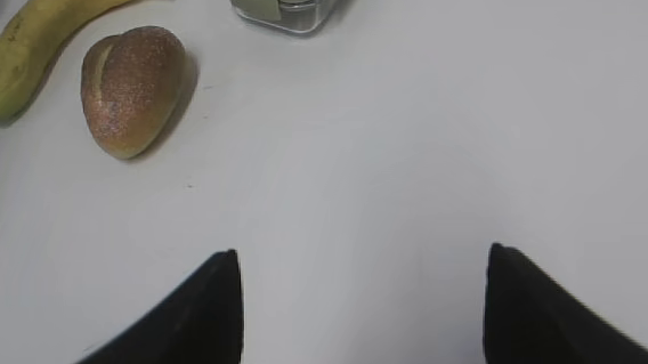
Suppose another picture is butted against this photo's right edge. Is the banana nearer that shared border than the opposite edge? no
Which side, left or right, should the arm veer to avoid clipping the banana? right
